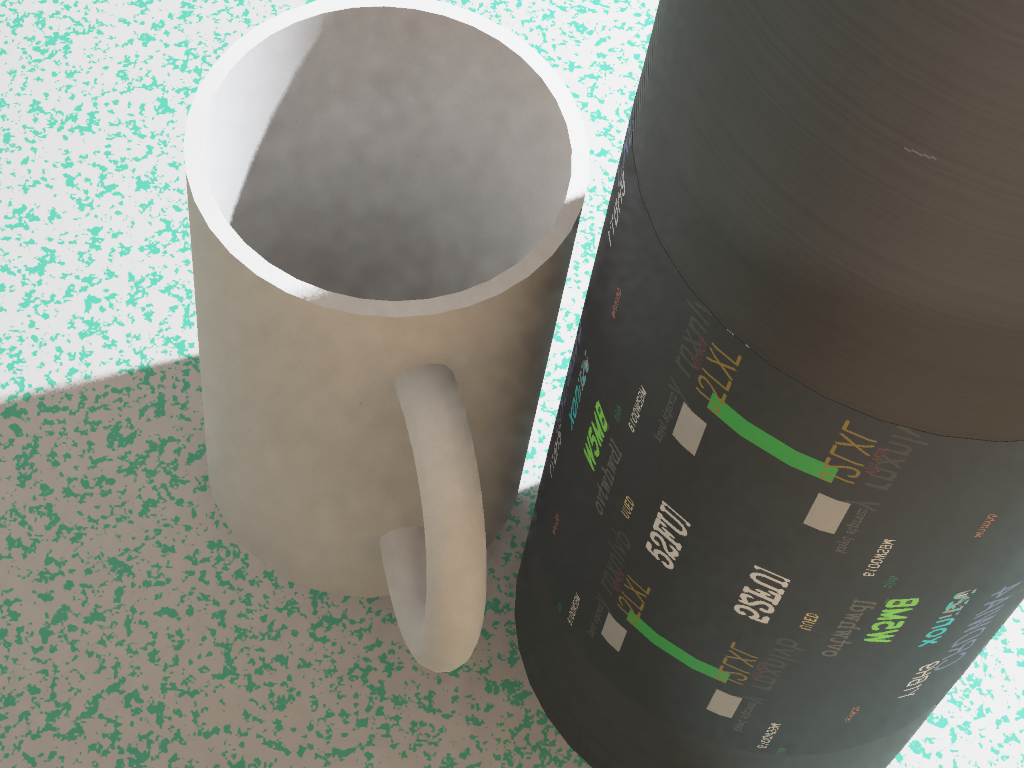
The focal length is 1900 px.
By what amount is the spot at (235, 498) deeper than the spot at (697, 177)?
a. 144 millimeters
b. 284 millimeters
c. 562 millimeters
d. 73 millimeters
a.

Which is closer to where the photo was taken from, the spot at (950, 70) or the spot at (369, 39)?
a. the spot at (369, 39)
b. the spot at (950, 70)
b.

Is the spot at (802, 567) nearer the camera than the spot at (505, 606), or is it the reverse?
a. the spot at (802, 567)
b. the spot at (505, 606)
a.

Tell which is farther away: the mug seen at (386, 209) or the spot at (726, 18).
a. the spot at (726, 18)
b. the mug seen at (386, 209)
b.

